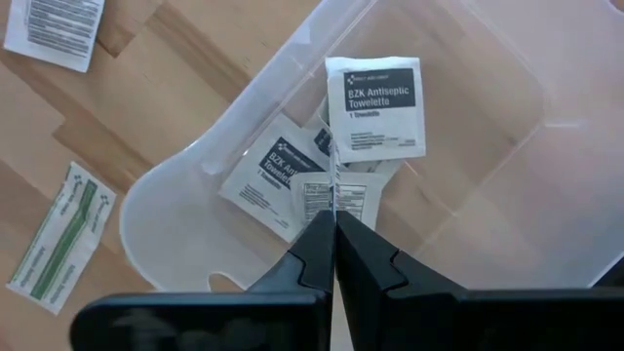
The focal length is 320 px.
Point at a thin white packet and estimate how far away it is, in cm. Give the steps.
Pixel: (63, 245)
Edges: (40, 225), (92, 253)
Span in pixels = sqrt((92 - 40)^2 + (253 - 225)^2) = 59 px
Physical span ≈ 3.3 cm
Depth = focal length * physical span / span in pixels = 320 * 3.3 / 59 = 17.9 cm
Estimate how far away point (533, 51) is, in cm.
17.6
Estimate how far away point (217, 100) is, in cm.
17.7
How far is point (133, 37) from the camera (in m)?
0.172
